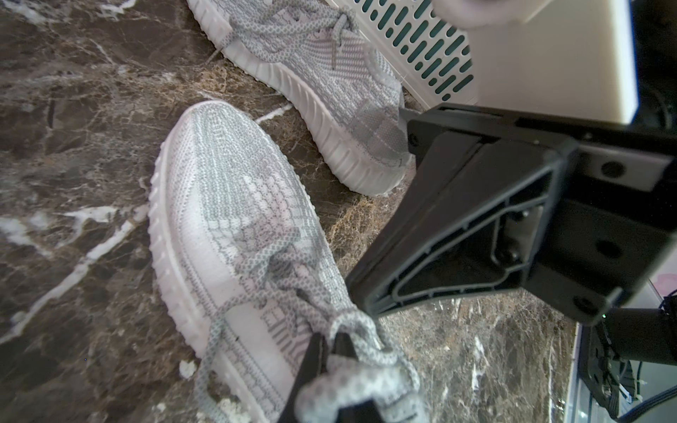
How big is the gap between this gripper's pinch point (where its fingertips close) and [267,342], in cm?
2.8

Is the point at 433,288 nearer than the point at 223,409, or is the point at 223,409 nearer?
the point at 433,288

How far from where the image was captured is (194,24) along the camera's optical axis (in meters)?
0.187

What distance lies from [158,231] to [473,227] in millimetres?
145

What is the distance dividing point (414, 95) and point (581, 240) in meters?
0.256

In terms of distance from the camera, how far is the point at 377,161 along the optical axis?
180 mm

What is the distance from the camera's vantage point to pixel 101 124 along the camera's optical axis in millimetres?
141

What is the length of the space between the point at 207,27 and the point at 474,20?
0.192 metres

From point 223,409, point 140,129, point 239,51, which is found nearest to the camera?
point 223,409

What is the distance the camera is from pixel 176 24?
0.591 ft

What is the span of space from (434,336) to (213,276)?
0.634 ft

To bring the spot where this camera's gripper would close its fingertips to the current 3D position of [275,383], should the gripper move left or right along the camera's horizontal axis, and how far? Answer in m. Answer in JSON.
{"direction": "left", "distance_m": 0.023}

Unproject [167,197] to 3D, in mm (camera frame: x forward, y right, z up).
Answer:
(122, -84, 6)

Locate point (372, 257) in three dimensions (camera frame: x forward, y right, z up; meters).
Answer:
(0.093, 0.016, -0.017)

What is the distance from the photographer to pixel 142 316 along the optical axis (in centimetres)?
12.5

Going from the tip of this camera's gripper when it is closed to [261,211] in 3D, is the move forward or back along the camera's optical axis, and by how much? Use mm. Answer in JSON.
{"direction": "forward", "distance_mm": 39}

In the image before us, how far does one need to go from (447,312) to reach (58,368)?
264mm

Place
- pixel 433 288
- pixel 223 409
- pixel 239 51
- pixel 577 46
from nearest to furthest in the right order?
pixel 577 46 < pixel 433 288 < pixel 223 409 < pixel 239 51

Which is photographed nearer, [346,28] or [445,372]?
[346,28]

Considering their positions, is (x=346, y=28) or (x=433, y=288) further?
(x=346, y=28)

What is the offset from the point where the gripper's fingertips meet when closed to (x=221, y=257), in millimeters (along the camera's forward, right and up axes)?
(19, -53, 29)

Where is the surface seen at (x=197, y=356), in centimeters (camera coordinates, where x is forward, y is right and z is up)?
(12.0, -6.7, -6.9)

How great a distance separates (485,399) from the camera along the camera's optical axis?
217mm

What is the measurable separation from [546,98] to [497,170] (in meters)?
0.032

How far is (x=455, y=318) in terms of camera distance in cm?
22.8

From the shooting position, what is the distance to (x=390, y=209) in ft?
0.748

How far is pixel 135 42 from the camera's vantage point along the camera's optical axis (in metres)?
0.163
